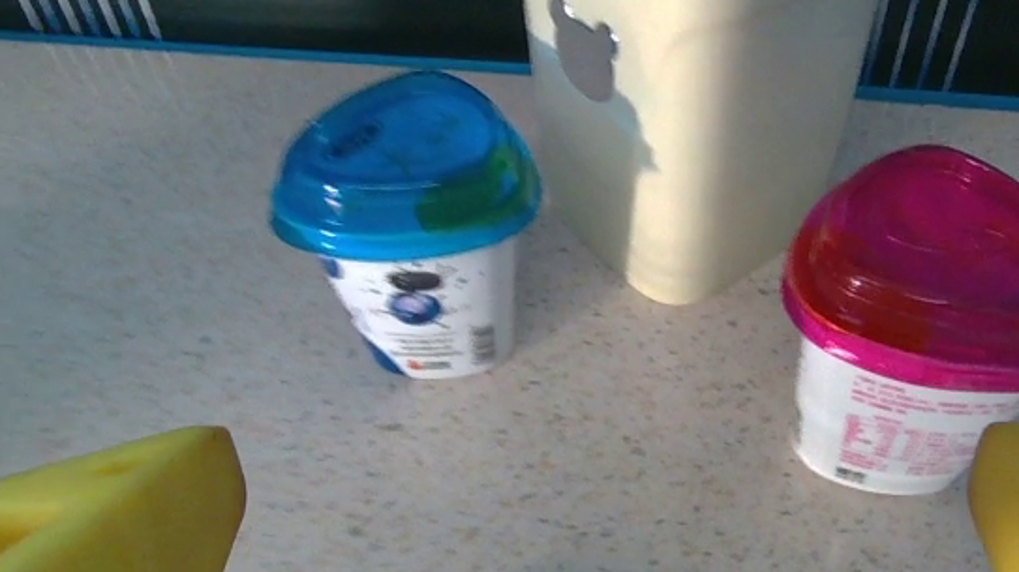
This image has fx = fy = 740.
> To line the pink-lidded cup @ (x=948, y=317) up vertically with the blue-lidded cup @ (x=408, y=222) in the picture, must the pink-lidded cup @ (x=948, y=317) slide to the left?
Yes
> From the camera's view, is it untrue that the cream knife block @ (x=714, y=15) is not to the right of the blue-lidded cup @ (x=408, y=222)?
Yes
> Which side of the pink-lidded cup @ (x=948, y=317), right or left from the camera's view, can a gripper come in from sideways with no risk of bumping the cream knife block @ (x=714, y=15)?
Right
